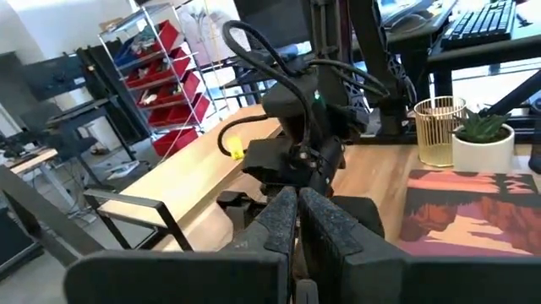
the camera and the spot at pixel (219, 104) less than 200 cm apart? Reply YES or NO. NO.
